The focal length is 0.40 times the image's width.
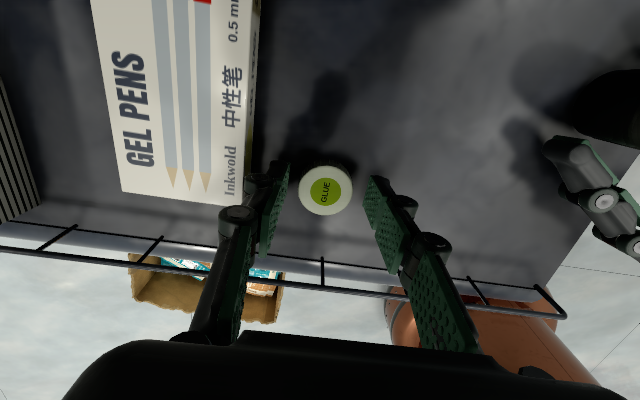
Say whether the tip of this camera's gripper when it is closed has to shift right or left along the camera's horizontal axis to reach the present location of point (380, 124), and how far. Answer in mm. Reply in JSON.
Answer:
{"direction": "right", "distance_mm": 34}

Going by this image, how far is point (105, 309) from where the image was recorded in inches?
41.06

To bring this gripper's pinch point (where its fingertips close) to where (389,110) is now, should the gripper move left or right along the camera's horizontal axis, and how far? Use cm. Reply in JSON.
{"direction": "right", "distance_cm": 3.8}

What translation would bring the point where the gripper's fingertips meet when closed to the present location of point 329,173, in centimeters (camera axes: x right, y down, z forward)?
(0.1, -1.5, 0.3)

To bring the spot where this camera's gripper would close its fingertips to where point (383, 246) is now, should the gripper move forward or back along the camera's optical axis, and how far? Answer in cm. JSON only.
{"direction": "back", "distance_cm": 2.9}

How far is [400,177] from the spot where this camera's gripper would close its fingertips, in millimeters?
57

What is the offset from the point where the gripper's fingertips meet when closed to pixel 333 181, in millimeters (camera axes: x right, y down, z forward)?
(3, -10, 6)

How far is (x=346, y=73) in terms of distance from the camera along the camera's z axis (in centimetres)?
16.1

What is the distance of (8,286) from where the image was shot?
987mm

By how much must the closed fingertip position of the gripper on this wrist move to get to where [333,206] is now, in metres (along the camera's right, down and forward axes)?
(0.004, 0.006, 0.014)

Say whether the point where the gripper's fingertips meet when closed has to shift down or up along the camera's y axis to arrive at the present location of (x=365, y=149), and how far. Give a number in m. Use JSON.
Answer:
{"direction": "up", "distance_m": 0.032}

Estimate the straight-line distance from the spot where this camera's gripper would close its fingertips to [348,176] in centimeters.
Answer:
2.0

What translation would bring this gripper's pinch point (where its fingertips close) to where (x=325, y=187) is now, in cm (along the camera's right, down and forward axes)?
(-0.2, -0.7, 0.7)

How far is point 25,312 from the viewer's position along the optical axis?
104.6 centimetres

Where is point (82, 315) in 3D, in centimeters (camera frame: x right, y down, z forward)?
(-93.1, 45.3, 105.6)

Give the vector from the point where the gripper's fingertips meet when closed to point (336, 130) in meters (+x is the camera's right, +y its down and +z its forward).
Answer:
(0.005, -0.044, 0.005)

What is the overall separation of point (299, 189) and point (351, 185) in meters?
0.034

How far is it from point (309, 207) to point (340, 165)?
3.5cm

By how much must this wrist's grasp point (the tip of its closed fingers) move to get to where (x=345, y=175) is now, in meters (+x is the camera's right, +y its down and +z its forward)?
(0.011, -0.014, 0.004)

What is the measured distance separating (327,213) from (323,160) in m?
0.036
